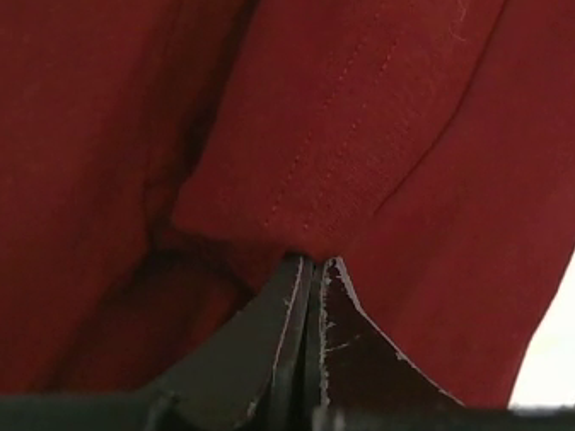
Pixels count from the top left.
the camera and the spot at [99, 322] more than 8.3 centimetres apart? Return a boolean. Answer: true
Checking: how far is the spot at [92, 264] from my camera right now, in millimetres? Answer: 175 millimetres
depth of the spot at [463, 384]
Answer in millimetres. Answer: 210 millimetres
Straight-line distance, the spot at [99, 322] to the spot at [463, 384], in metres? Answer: 0.111 metres
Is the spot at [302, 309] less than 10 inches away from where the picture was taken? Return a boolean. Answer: true
